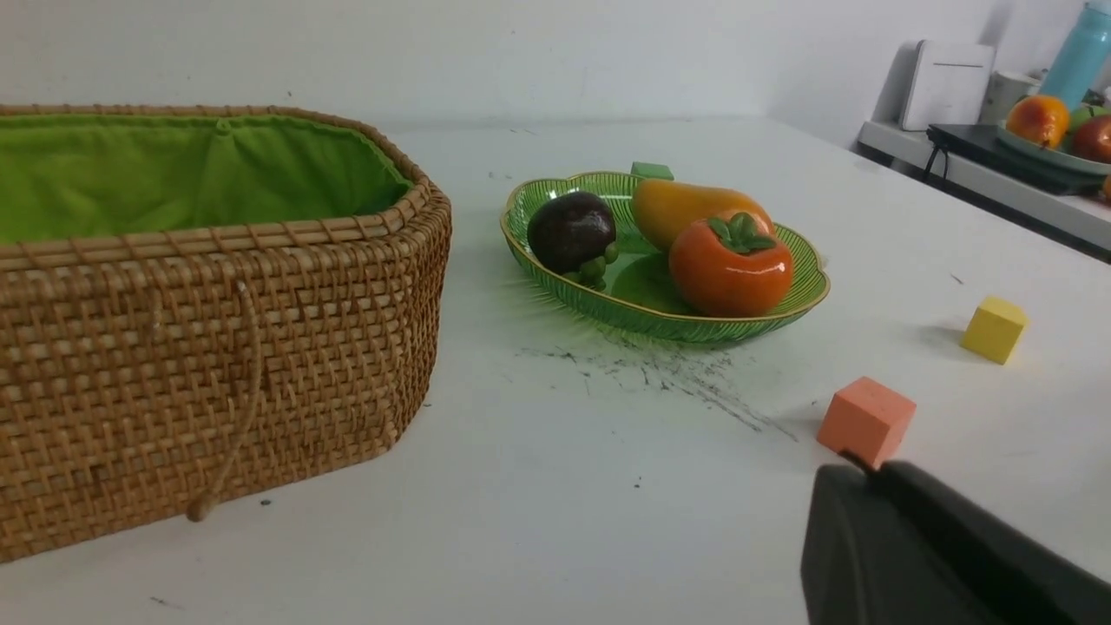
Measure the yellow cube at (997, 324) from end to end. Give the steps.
Actual span: about 4.7 cm
Edges: (982, 355), (1009, 302)
Apparent span = sqrt((1009 - 982)^2 + (355 - 302)^2) = 59 px
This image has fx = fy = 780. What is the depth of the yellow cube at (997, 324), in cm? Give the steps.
Depth = focal length * actual span / apparent span = 780 * 4.7 / 59 = 62.1 cm
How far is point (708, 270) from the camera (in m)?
0.534
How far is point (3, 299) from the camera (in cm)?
25.3
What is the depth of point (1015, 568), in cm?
8.8
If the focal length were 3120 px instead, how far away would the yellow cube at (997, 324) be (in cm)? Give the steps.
Depth = focal length * actual span / apparent span = 3120 * 4.7 / 59 = 248.5 cm
